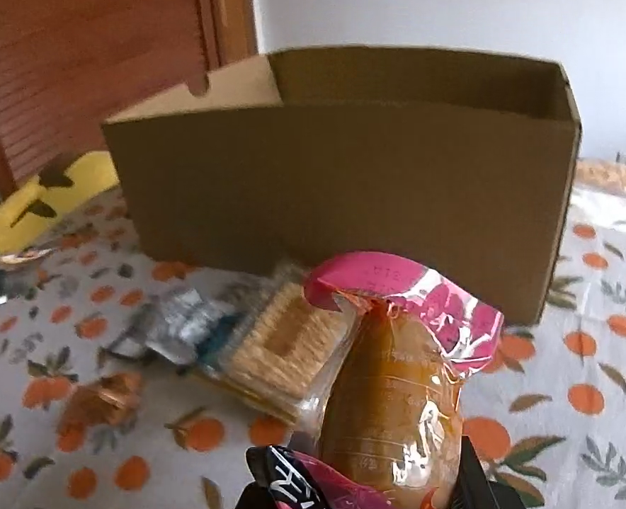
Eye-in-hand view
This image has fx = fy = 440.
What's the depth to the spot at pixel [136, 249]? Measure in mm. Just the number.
367
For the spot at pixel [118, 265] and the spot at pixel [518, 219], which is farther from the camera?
spot at pixel [118, 265]
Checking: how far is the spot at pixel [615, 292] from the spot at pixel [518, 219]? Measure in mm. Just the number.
117
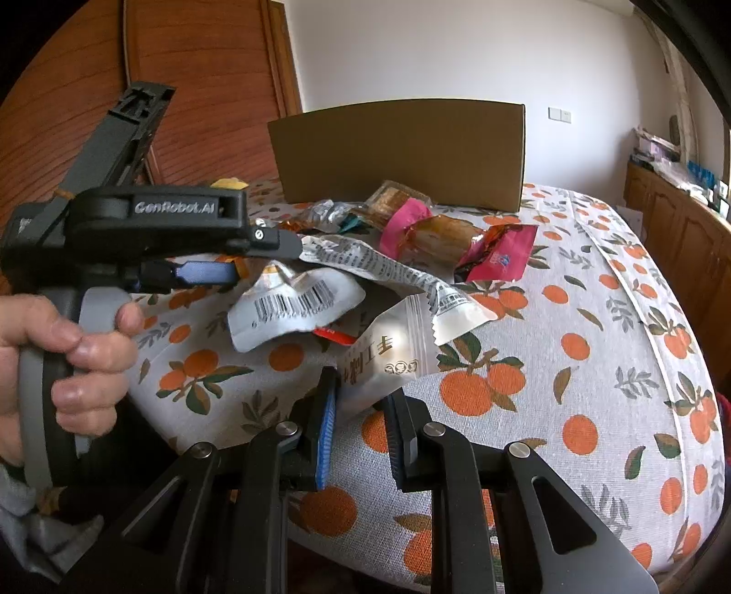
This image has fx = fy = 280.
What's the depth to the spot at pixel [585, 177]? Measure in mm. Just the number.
1347
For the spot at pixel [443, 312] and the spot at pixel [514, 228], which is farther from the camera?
spot at pixel [514, 228]
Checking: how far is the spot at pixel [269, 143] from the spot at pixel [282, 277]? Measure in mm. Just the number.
1157
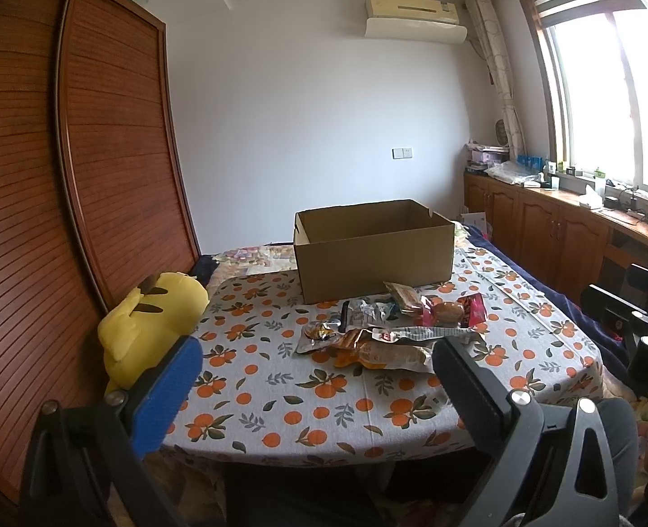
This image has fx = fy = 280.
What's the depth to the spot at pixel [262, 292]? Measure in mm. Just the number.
577
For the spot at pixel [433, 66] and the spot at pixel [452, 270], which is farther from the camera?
spot at pixel [433, 66]
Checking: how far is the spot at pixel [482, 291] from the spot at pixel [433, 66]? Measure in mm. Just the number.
2251
